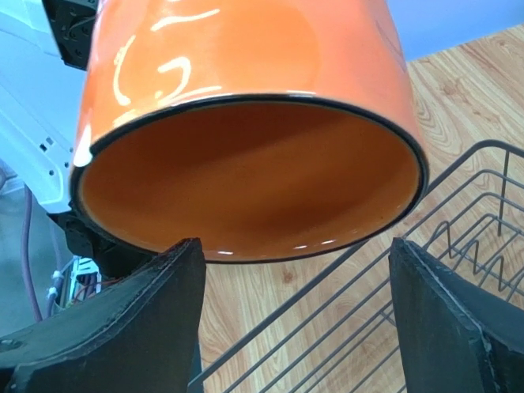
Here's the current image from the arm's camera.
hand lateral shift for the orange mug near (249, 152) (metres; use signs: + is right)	-0.015
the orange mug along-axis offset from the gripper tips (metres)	0.034
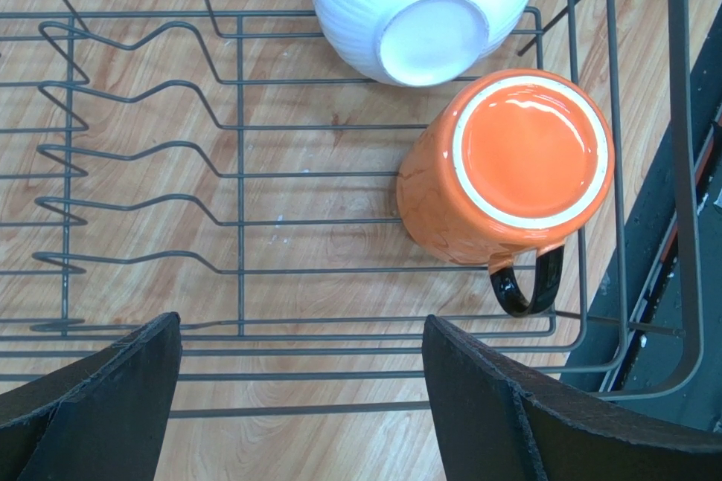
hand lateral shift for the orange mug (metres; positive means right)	0.088
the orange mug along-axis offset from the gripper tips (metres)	0.086
